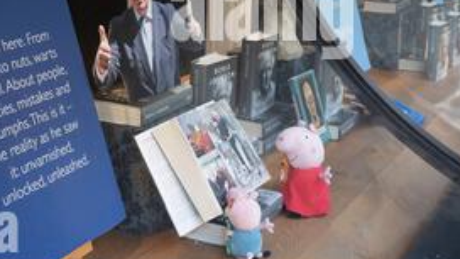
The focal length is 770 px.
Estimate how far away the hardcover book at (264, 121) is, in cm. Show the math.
Endpoints: (244, 128), (294, 112)
Actual span ≈ 13.2 cm
Apparent span = √((294 - 244)² + (128 - 112)²) = 52 px
Distance from the camera = focal length × actual span / apparent span = 770 × 13.2 / 52 = 195.5 cm
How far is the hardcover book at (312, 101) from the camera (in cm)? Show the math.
Endpoints: (307, 70), (325, 142)
Actual span ≈ 19.2 cm
Apparent span = √((325 - 307)² + (142 - 70)²) = 74 px
Distance from the camera = focal length × actual span / apparent span = 770 × 19.2 / 74 = 199.8 cm
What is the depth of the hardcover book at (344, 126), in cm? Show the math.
Endpoints: (329, 138), (358, 113)
Actual span ≈ 10.4 cm
Apparent span = √((358 - 329)² + (138 - 113)²) = 38 px
Distance from the camera = focal length × actual span / apparent span = 770 × 10.4 / 38 = 210.7 cm
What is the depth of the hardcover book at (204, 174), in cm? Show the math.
Endpoints: (173, 117), (221, 215)
Actual span ≈ 21.9 cm
Apparent span = √((221 - 173)² + (215 - 117)²) = 109 px
Distance from the camera = focal length × actual span / apparent span = 770 × 21.9 / 109 = 154.7 cm
